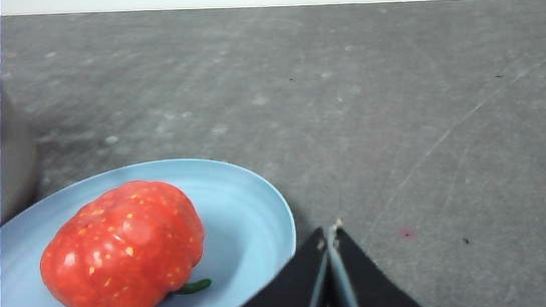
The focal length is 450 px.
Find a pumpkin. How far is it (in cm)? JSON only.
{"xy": [122, 249], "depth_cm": 22.3}
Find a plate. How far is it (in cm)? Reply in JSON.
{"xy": [246, 203], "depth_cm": 32.1}
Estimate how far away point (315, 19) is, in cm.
68.4
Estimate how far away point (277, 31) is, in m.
0.652
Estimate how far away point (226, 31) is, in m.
0.669
